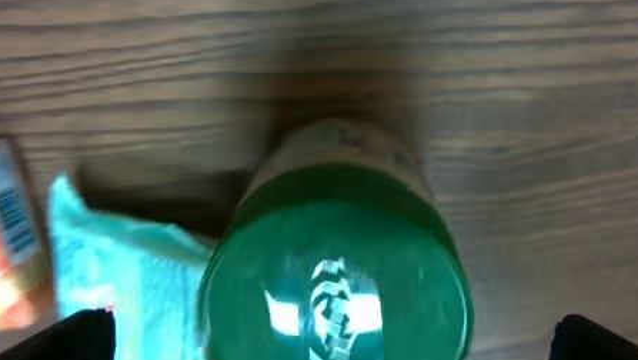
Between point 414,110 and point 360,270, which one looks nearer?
point 360,270

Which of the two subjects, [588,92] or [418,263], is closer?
[418,263]

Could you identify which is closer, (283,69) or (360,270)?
(360,270)

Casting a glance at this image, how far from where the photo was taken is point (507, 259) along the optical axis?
0.19 metres

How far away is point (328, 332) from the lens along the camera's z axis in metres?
0.11

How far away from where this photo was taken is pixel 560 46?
0.16 meters

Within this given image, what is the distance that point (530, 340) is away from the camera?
0.20 m

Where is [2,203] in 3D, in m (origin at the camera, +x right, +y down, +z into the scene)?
(-0.120, 0.009, 0.179)

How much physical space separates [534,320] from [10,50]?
0.24 metres

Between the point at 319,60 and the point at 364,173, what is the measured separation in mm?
72

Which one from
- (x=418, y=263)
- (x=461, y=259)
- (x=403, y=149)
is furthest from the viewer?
(x=461, y=259)

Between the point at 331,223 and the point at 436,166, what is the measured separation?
3.60 inches

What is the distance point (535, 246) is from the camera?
7.47 inches

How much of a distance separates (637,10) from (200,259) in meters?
0.18

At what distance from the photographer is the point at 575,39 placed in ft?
0.53

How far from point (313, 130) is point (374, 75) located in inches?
1.26

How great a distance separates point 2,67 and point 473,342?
22.5cm

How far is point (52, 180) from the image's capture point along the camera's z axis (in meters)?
0.19

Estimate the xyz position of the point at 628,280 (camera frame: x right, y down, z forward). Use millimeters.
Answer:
(132, 43, 192)

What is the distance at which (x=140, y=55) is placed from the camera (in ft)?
0.57

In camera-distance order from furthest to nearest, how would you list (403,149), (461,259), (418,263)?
1. (461,259)
2. (403,149)
3. (418,263)

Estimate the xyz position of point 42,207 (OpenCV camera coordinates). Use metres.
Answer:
(-0.116, 0.012, 0.197)

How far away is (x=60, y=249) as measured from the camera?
17.8 cm
